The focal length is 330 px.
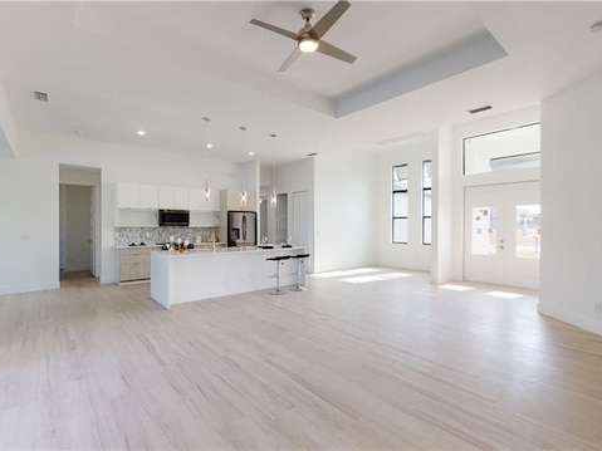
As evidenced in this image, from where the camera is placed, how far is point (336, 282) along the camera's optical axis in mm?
7467

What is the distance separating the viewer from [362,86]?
485cm

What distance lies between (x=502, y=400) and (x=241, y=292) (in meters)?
4.74

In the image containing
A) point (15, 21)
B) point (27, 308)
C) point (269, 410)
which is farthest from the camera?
point (27, 308)

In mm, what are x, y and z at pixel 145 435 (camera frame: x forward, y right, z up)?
(2084, -985, -1328)

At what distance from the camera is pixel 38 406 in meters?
2.41

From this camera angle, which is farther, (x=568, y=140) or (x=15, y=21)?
(x=568, y=140)

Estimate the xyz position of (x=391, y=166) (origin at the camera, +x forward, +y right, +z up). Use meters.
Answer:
(9.78, 2.69, 1.75)

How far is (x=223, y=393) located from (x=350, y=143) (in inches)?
234

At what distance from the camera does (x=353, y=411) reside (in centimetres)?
234

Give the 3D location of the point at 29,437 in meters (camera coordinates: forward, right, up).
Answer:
(2.06, -1.70, -1.33)

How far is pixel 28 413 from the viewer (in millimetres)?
2317

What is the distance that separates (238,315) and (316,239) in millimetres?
4473

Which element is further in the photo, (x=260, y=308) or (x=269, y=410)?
(x=260, y=308)

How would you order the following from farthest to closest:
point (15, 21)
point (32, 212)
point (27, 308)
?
point (32, 212) > point (27, 308) > point (15, 21)

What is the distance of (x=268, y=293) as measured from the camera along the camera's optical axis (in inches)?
250

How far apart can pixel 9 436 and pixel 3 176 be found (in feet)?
20.0

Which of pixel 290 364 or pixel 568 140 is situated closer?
pixel 290 364

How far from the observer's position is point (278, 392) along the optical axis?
260 centimetres

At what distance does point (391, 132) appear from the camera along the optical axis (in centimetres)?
634

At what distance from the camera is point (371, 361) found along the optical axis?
3194mm

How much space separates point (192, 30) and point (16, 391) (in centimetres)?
362

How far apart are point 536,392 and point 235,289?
4855mm
